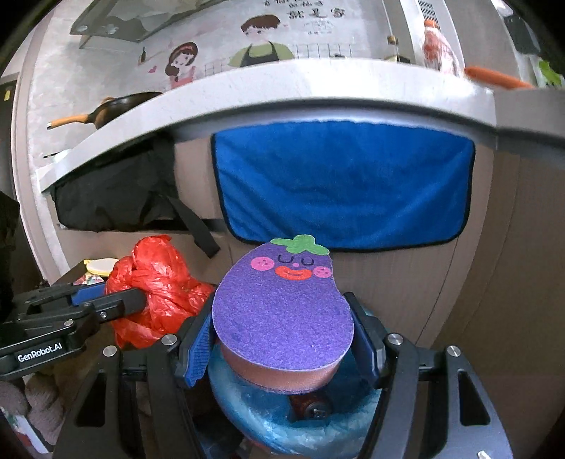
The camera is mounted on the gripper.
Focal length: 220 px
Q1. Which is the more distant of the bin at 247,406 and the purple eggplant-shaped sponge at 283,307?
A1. the bin

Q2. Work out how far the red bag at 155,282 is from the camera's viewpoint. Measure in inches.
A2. about 5.4 in

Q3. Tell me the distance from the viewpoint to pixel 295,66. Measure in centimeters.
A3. about 19.0 cm

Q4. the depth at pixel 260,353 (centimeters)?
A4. about 7.5 cm

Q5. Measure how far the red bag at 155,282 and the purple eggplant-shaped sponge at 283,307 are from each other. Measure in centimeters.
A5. about 10.1 cm

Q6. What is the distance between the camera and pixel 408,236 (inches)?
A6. about 10.2 in

